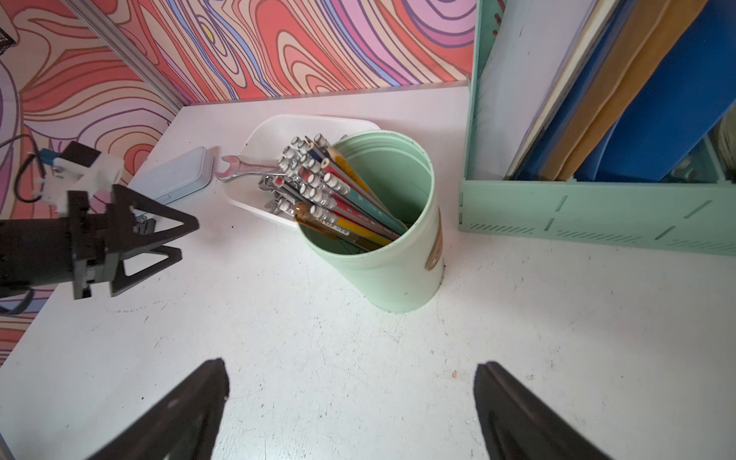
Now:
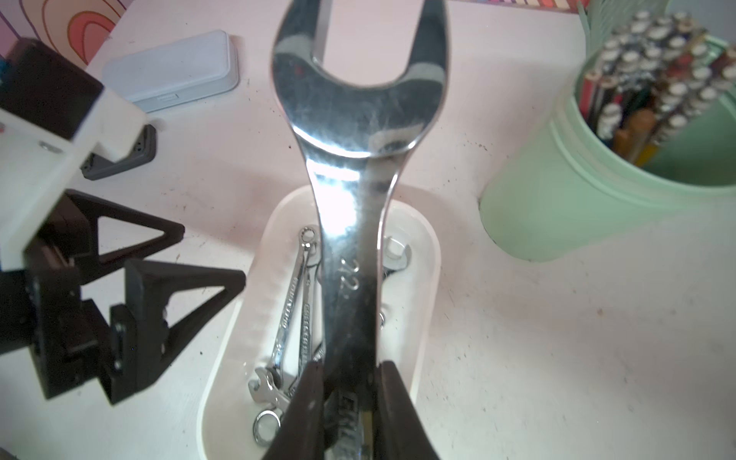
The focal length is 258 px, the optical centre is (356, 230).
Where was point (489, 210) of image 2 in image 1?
hidden
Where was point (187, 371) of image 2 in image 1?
[128, 412]
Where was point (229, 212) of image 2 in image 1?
[182, 282]
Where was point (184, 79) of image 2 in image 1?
[172, 184]
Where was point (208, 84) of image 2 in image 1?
[188, 186]
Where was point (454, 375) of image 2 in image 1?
[312, 432]
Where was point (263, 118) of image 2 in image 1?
[220, 206]
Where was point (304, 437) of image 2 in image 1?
on the gripper
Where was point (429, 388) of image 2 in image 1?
[290, 443]
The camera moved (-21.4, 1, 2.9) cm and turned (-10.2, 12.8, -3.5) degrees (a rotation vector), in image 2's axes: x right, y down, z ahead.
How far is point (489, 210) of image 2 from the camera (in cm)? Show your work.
Same point in image 1: hidden, so can't triangulate
Depth by eye ≈ 26.9 cm
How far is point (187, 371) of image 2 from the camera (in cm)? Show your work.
Same point in image 1: (128, 412)
Lens distortion: small, but non-square pixels can throw off triangulation
Depth by eye ≈ 27.6 cm
